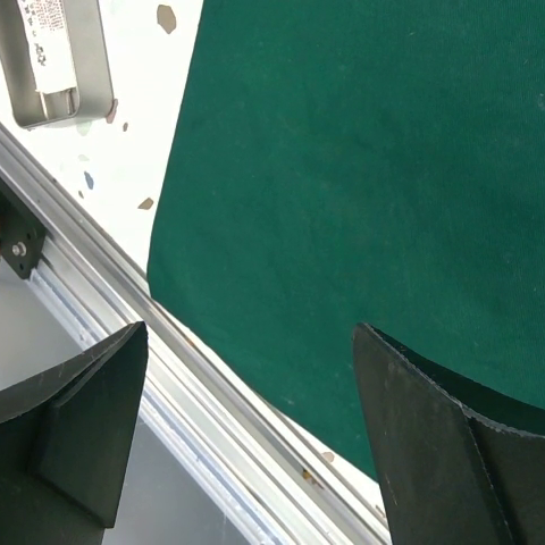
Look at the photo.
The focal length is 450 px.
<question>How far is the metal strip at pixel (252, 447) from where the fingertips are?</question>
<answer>Approx. 22.1 cm.</answer>
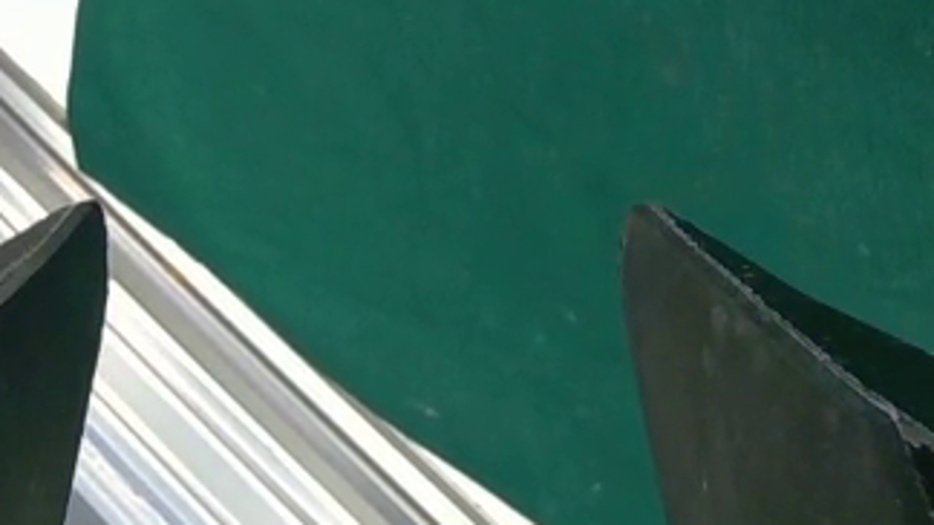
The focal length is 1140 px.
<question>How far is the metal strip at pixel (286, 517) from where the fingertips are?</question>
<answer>Approx. 24.4 cm.</answer>
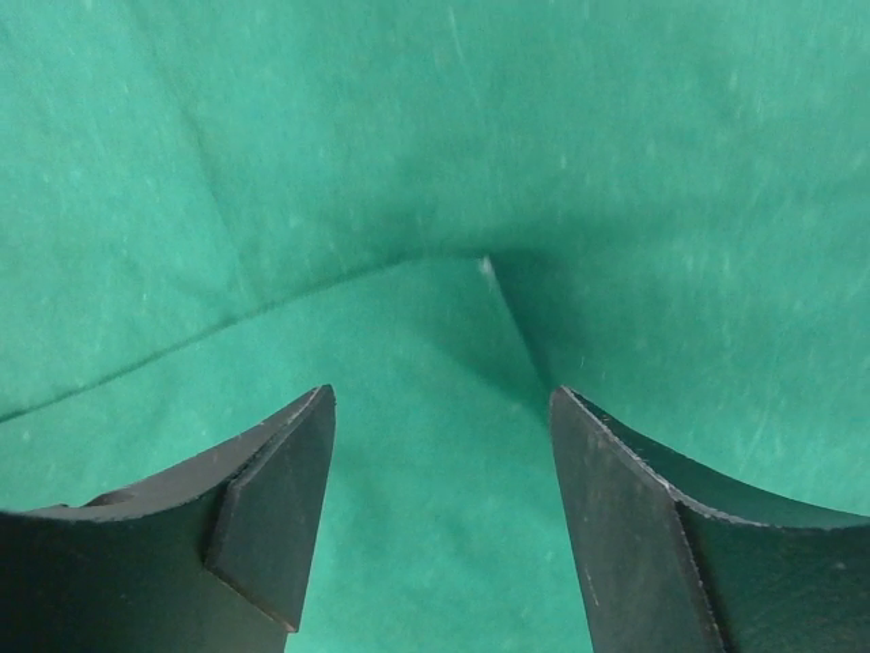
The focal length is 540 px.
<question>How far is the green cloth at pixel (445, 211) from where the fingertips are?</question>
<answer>Approx. 5.9 cm.</answer>
